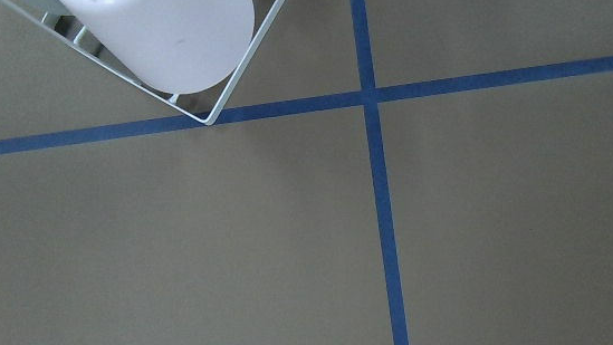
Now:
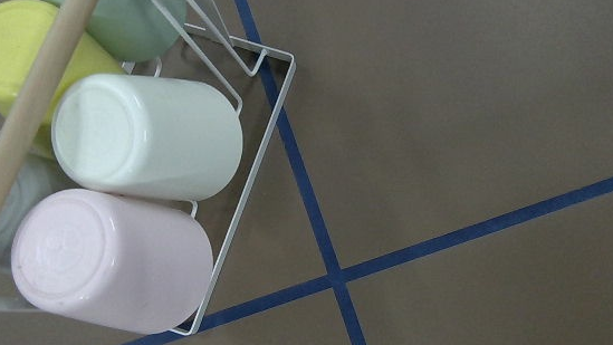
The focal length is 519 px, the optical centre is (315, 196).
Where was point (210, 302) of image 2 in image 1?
[232, 95]
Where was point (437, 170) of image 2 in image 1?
[503, 1]
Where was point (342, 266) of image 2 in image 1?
[378, 85]
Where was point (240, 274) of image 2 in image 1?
[268, 72]
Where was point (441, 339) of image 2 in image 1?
[464, 178]
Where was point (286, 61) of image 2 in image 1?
out of view
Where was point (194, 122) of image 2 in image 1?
out of view
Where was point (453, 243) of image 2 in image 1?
[501, 83]
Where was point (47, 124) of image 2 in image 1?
out of view
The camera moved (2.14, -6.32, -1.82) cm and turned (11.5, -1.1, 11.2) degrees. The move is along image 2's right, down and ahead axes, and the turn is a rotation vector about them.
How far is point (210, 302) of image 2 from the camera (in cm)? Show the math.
Same point in image 1: (232, 95)
Lens distortion: small
Corrected for the turn = (232, 95) rotated by (-11.5, 1.1, -11.2) degrees = (236, 217)
Parallax in y = 217 - 302 = -85 px
Pixels from centre = 217 - 196 = 21 px
Depth = (focal length * move down - pixels from centre * move ahead) / parallax = (519 * (-6.32) - 21 * (-1.82)) / (-85) = (-3280.08 - (-38.22)) / (-85) = -3241.86 / (-85) = 38.1 cm
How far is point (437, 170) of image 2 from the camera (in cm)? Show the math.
Same point in image 1: (503, 1)
Lens distortion: small
Corrected for the turn = (503, 1) rotated by (-11.5, 1.1, -11.2) degrees = (473, 80)
Parallax in y = 80 - 170 = -90 px
Pixels from centre = 80 - 196 = -116 px
Depth = (focal length * move down - pixels from centre * move ahead) / parallax = (519 * (-6.32) - (-116) * (-1.82)) / (-90) = (-3280.08 - 211.12) / (-90) = -3491.2 / (-90) = 38.8 cm
